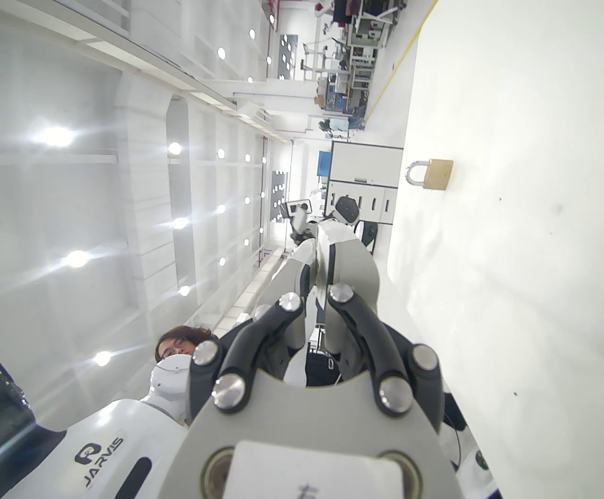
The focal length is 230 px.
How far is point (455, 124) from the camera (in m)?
0.313
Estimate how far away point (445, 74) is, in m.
0.349
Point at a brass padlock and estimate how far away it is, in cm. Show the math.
Location: (437, 176)
Opposite edges: (427, 188), (429, 160)
Apparent size = sqrt((429 - 427)^2 + (188 - 160)^2) = 28 px
Real size ≈ 4.2 cm
Depth = focal length * real size / apparent size = 230 * 4.2 / 28 = 34.5 cm
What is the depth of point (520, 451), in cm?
15.1
